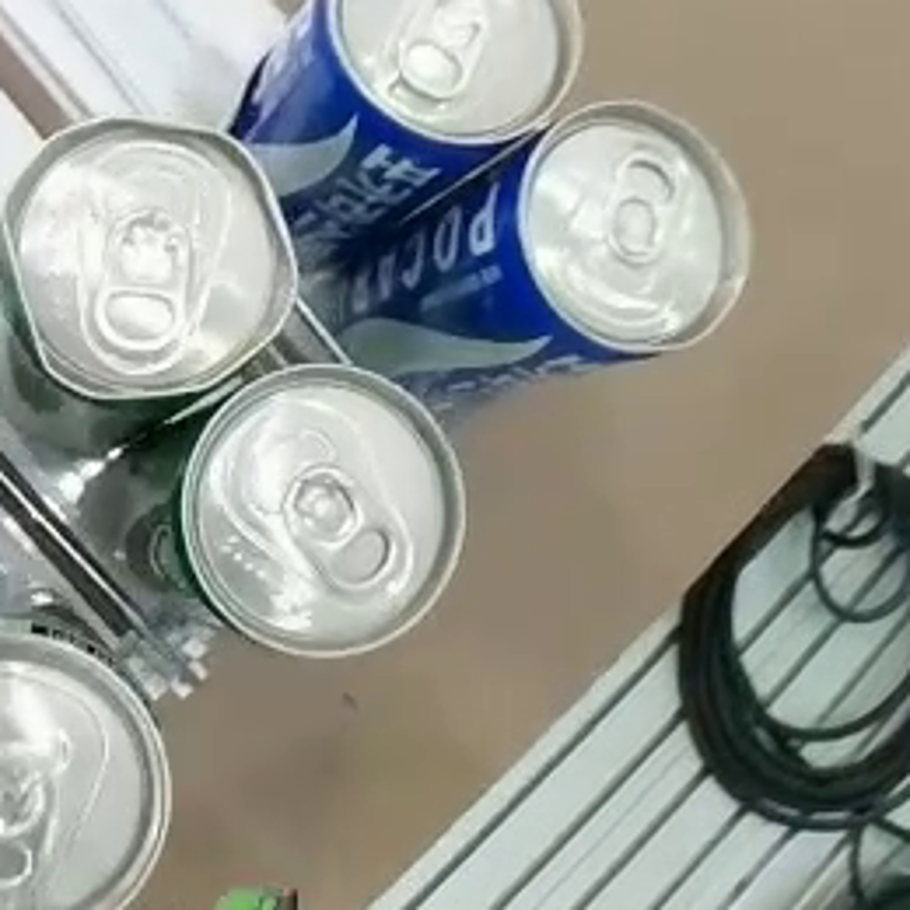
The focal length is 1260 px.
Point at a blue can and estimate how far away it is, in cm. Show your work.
Position in the image: (596, 250)
Opposite edges: (483, 175), (605, 363)
Size in pixels = √((605 - 483)² + (363 - 175)²) = 224 px
Real size ≈ 4.6 cm
Depth = focal length · real size / size in pixels = 1260 · 4.6 / 224 = 25.9 cm
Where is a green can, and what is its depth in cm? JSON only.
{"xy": [138, 285], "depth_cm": 20.4}
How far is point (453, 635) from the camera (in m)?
0.381
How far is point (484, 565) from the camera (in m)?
0.384
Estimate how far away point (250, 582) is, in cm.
21.2
